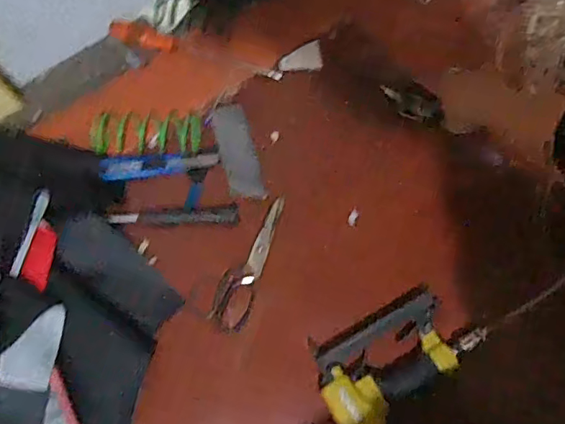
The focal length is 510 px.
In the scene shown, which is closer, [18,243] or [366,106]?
[18,243]

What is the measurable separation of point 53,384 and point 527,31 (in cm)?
79.7

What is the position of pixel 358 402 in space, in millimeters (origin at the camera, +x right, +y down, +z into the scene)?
(87, 223, 592)

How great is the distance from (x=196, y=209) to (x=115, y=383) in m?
0.245

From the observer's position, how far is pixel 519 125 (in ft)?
2.402

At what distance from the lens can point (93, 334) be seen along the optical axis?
2.046ft

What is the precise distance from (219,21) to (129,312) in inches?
18.97

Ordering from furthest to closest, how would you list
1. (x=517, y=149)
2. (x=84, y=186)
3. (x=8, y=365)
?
1. (x=517, y=149)
2. (x=84, y=186)
3. (x=8, y=365)

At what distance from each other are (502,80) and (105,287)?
618 millimetres

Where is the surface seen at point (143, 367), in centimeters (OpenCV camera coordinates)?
(-17.6, 19.7, 63.7)

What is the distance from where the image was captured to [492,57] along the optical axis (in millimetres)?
762

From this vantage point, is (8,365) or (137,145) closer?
(8,365)

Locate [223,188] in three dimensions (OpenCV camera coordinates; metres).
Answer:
(-0.082, -0.031, 0.708)

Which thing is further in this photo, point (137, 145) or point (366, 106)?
point (366, 106)

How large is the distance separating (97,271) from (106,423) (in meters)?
0.186

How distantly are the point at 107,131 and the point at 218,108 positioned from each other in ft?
0.532

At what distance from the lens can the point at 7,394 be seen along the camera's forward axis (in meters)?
0.579

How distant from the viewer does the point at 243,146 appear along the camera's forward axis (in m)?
0.725

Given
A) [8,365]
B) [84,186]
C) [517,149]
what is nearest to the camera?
[8,365]

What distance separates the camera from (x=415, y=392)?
0.599 m

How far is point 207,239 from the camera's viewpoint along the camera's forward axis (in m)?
0.691

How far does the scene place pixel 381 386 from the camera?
0.604m

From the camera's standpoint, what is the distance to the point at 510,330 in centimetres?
63.3
